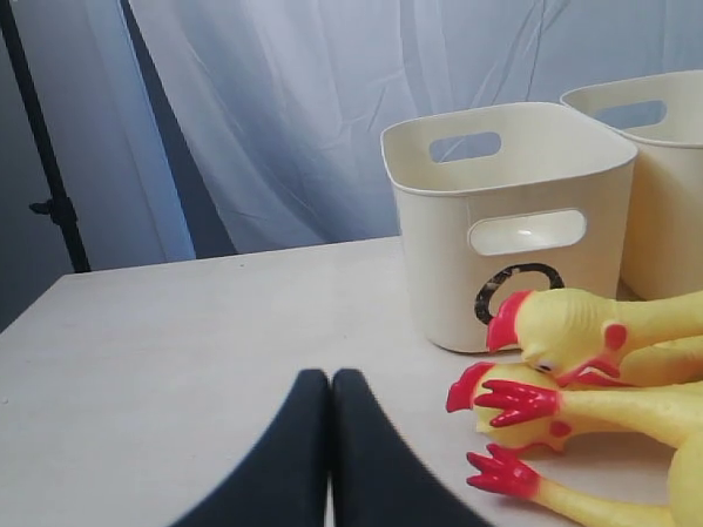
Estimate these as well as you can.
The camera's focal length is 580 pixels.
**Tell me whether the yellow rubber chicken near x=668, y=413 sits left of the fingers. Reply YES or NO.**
NO

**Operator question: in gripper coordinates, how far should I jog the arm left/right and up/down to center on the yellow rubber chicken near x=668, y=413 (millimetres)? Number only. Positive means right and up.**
(172, -107)

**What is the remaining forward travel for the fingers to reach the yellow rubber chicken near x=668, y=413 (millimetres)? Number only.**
148

